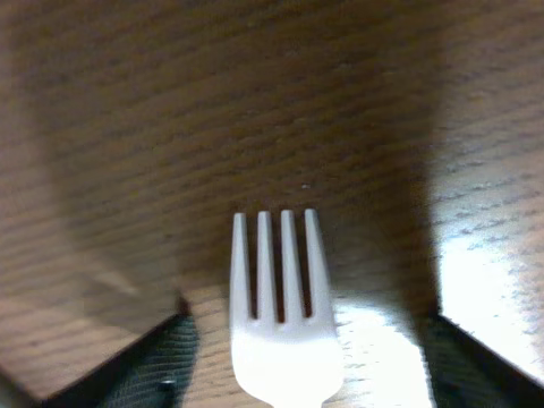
Depth ordering question: the spot at <500, 249> in front of the spot at <85, 337> relative to the camera? Write 1 for yes and 0 for no.
=> 1
From the camera, how far is the spot at <158, 107> in centimeters? A rough figure will do.
=> ~7 centimetres
In this picture, how far from the camera is the spot at <206, 40> in centimeters? A rough figure will do.
=> ~7 centimetres
How far is the spot at <128, 356> away from the spot at <158, 107> in centimeters? A rough figure will do.
=> ~5 centimetres
